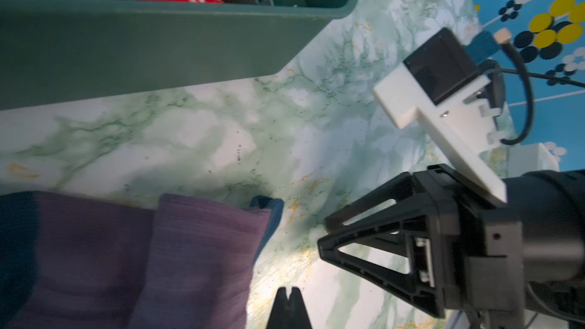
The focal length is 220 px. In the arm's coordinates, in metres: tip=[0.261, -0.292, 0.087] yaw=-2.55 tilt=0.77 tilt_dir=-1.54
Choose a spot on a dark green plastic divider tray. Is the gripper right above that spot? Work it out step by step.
Dark green plastic divider tray: at (47, 48)
Going straight down, the gripper lands at: (249, 272)
Error right in the image ≈ -0.090 m
Error up in the image ≈ 0.090 m
Image right, in the arm's axes = (cos(yaw), sin(yaw)) = (cos(-2.55), sin(-2.55)) = (-0.830, -0.558)
Image up, in the arm's axes = (-sin(yaw), cos(yaw)) = (0.558, -0.830)
Move = error right × image right + error up × image up = -0.090 × (-0.830, -0.558) + 0.090 × (0.558, -0.830) = (0.125, -0.024) m
Target = tip + move = (0.261, -0.292) + (0.125, -0.024) = (0.386, -0.316) m
Length of the move = √(0.125² + (-0.024)²) = 0.127 m
Lined up (within 0.02 m)? 0.127 ≥ 0.02, so no
